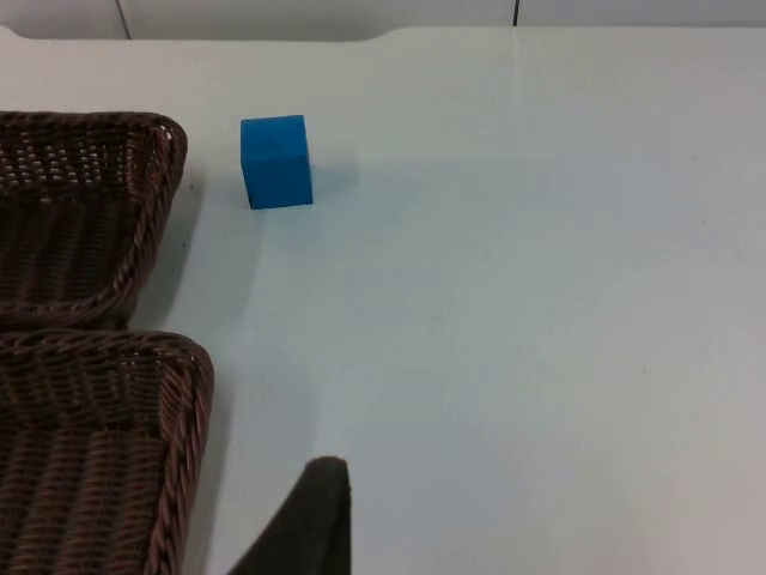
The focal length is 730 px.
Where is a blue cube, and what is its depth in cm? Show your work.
Position in the image: (277, 162)
Opposite edges: (270, 118), (280, 206)
Size in pixels = √((280 − 270)² + (206 − 118)²) = 89 px
Physical size ≈ 6.7 cm
Distance = focal length × physical size ÷ size in pixels = 730 × 6.7 ÷ 89 = 55.0 cm
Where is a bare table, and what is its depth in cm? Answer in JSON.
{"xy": [539, 301], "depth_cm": 50.1}
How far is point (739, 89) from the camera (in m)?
0.65
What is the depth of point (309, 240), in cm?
54.8
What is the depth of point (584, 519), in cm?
40.0
